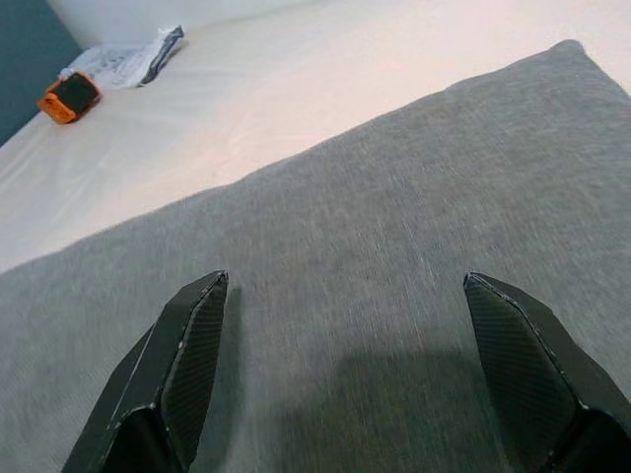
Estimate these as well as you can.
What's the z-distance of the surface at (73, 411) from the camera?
11.0 cm, roughly.
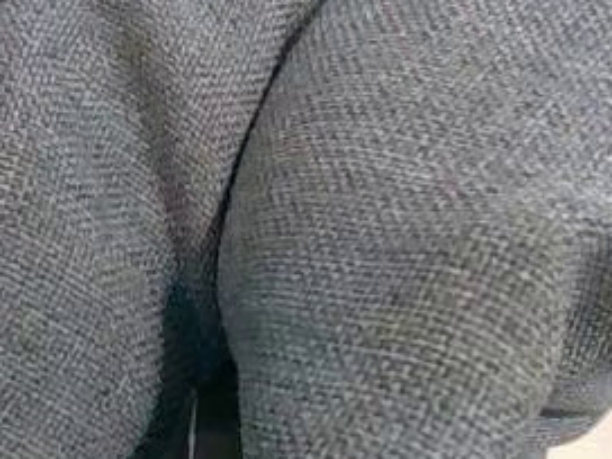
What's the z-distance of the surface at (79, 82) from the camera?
9.6 cm, roughly.
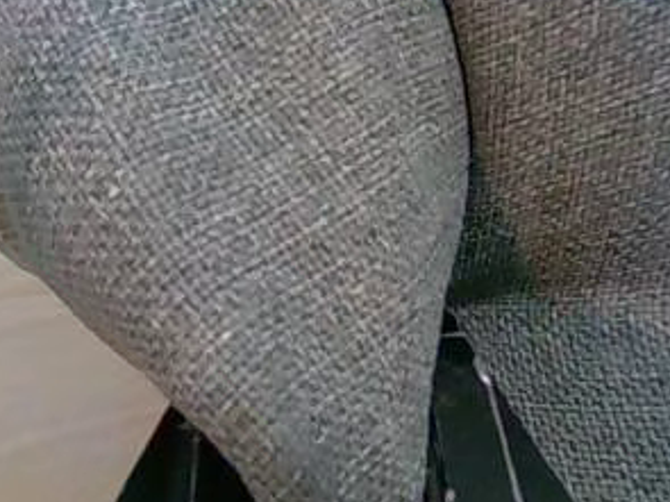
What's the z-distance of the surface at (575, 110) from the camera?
8.4 cm, roughly.
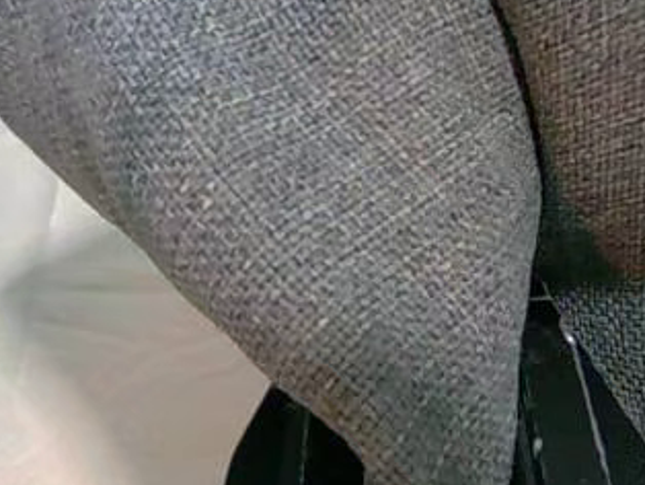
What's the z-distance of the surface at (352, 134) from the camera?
6.6 cm, roughly.
